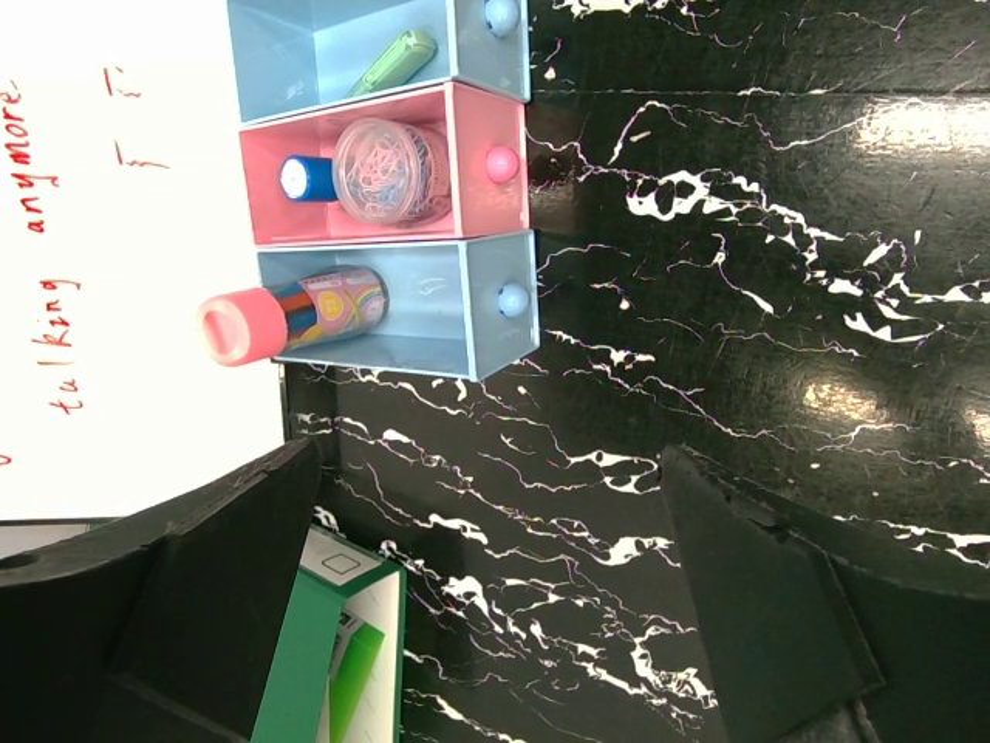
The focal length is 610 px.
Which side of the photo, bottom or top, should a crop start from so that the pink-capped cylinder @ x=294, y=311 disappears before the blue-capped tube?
bottom
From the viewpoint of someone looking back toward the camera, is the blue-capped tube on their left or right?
right
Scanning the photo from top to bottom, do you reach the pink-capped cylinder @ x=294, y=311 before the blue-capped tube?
no
